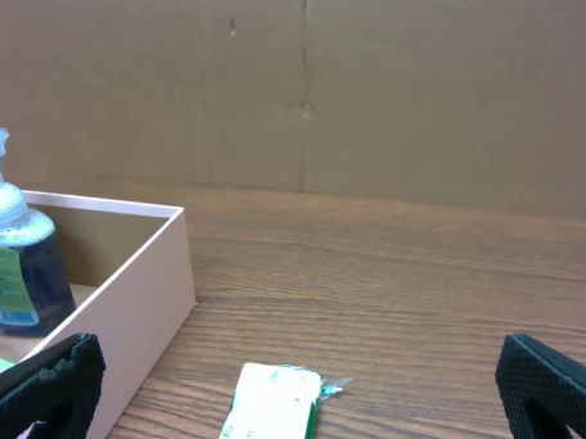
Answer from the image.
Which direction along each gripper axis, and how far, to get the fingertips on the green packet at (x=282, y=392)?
Left 0.9 centimetres, then down 16.0 centimetres, then forward 13.2 centimetres
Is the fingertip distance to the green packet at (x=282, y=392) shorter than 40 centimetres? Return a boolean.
True
